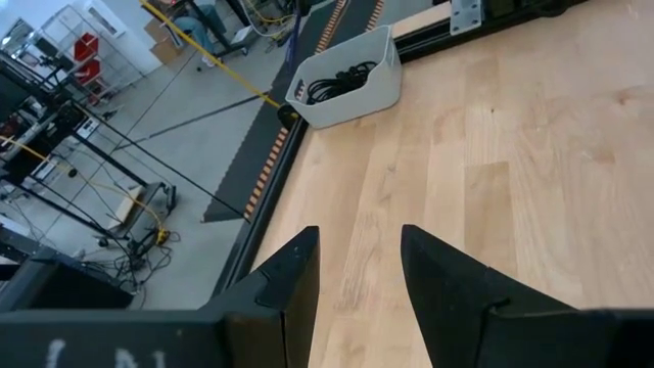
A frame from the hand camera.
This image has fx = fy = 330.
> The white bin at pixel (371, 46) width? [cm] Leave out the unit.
20.2
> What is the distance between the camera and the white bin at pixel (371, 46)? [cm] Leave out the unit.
59.9
